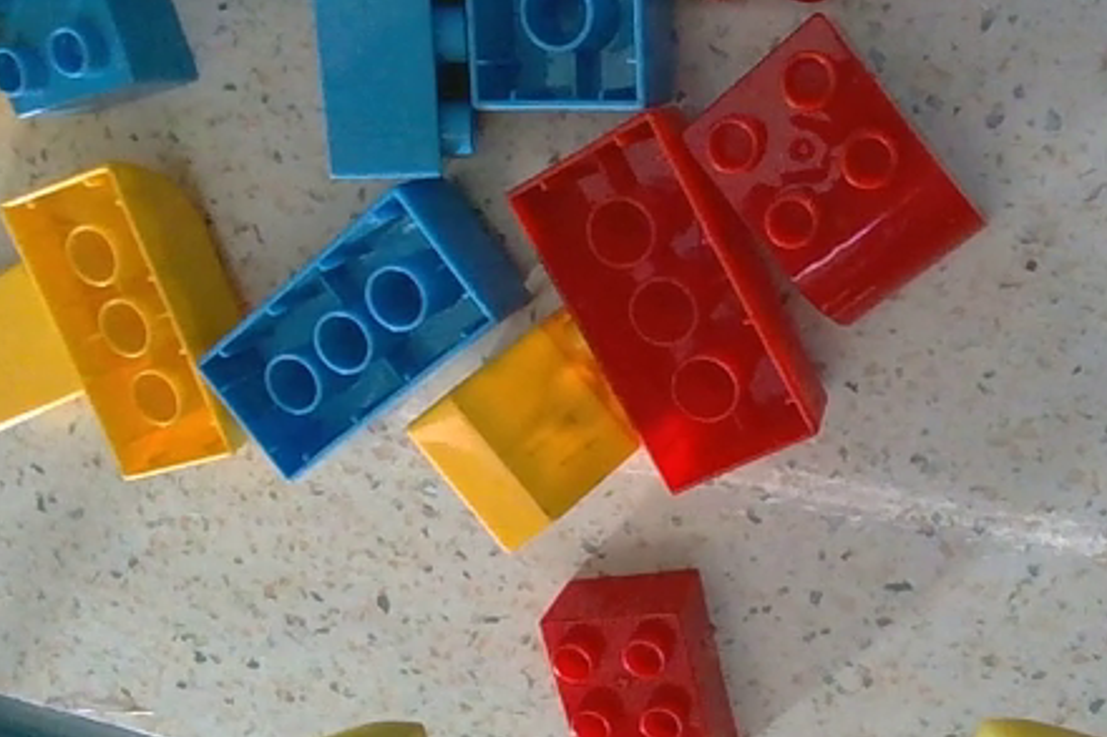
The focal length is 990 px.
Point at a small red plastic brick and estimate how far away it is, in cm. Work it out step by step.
Position in the image: (637, 687)
Edge pixels: (564, 711), (720, 674)
Size in the image = √((720 − 564)² + (711 − 674)²) = 160 px
Real size ≈ 3.5 cm
Depth = focal length × real size / size in the image = 990 × 3.5 / 160 = 21.7 cm
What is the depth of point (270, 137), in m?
0.209
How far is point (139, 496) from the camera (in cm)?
25.0
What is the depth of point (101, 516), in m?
0.255
